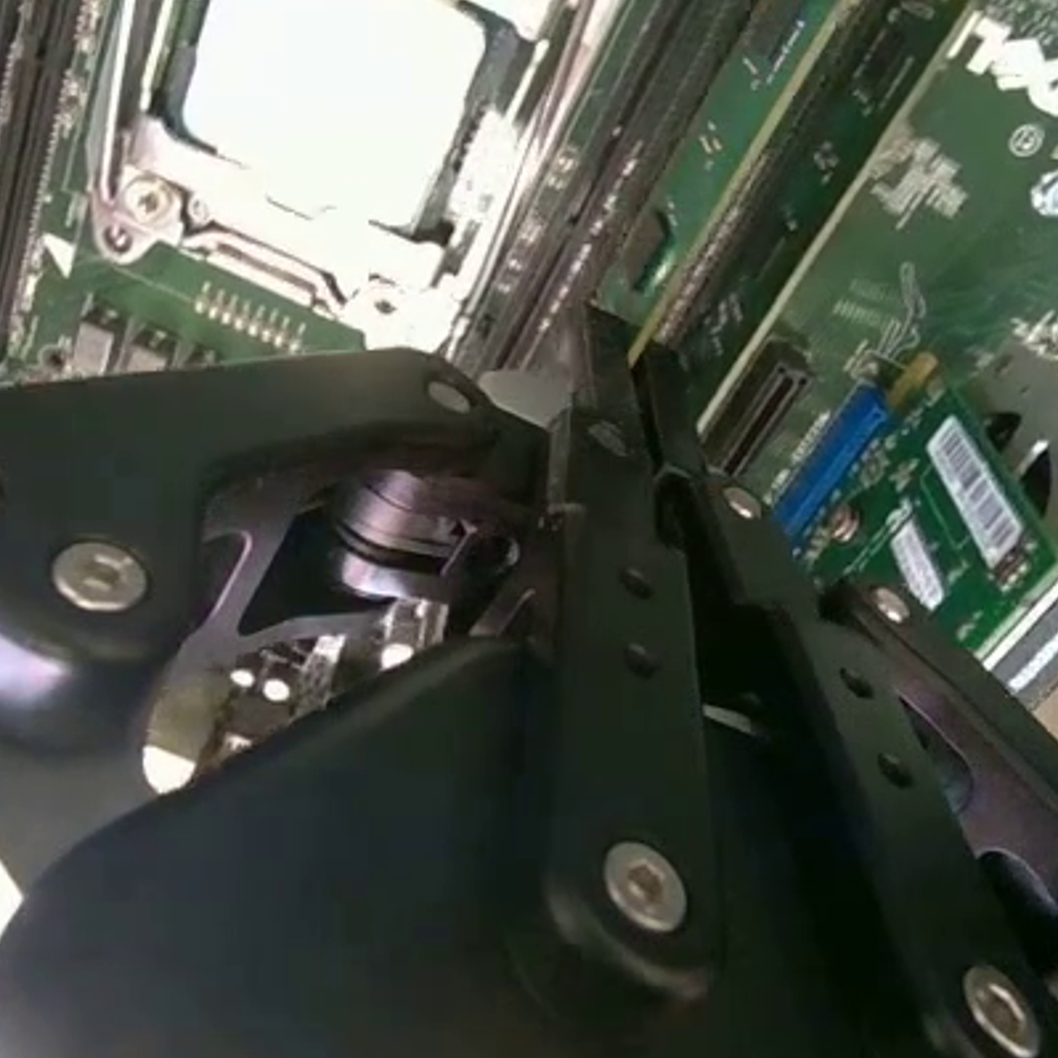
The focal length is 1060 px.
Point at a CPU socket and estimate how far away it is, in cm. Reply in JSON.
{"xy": [364, 17], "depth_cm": 16.9}
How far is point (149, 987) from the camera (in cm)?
5.4
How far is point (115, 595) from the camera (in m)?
0.072
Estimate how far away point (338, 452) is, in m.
0.104
